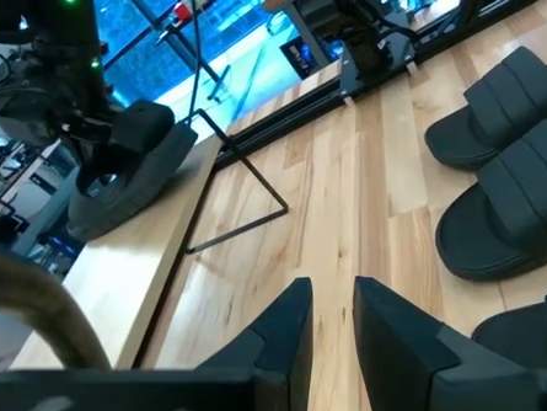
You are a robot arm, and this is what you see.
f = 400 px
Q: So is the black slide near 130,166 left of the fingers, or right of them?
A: left
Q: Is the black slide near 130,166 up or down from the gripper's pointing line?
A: down
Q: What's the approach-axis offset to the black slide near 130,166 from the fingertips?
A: 328mm
